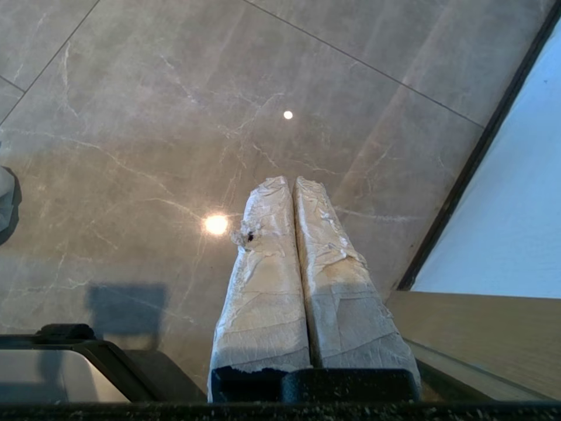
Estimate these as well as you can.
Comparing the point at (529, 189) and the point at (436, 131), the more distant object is the point at (436, 131).
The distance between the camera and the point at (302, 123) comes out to 0.728 m.
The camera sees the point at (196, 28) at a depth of 0.762 m.
